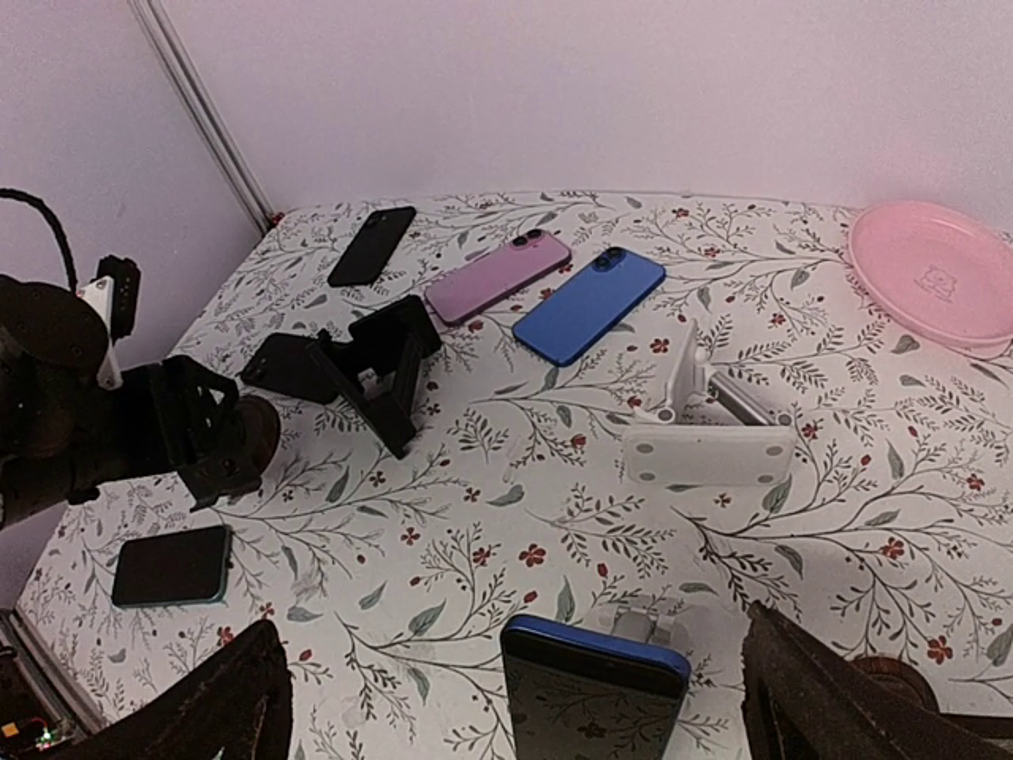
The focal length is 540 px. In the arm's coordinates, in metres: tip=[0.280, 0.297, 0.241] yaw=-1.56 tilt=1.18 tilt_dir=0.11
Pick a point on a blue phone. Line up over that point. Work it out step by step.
Blue phone: at (592, 695)
Where the gripper would land: (591, 709)
Error right in the image ~ 0.002 m
Error up in the image ~ 0.005 m
Image right, in the arm's axes = (cos(yaw), sin(yaw)) = (cos(-1.56), sin(-1.56)) = (0.011, -1.000)
Image up, in the arm's axes = (-sin(yaw), cos(yaw)) = (1.000, 0.011)
Move = error right * image right + error up * image up = 0.002 * (0.011, -1.000) + 0.005 * (1.000, 0.011) = (0.005, -0.002) m
Goal = tip + move = (0.280, 0.297) + (0.005, -0.002) = (0.285, 0.295) m
Length of the move = sqrt(0.005**2 + (-0.002)**2) = 0.005 m
Lined up already (within 0.02 m)? 0.005 < 0.02, so yes
